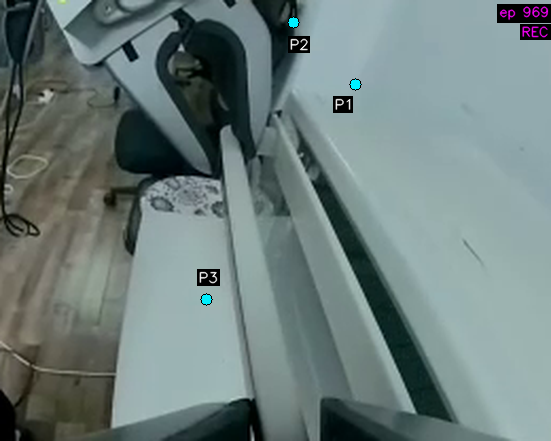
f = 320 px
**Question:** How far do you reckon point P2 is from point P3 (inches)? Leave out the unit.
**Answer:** 46.0

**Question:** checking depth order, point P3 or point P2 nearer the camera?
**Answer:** point P3

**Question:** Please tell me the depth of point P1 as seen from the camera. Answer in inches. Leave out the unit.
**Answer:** 42.2

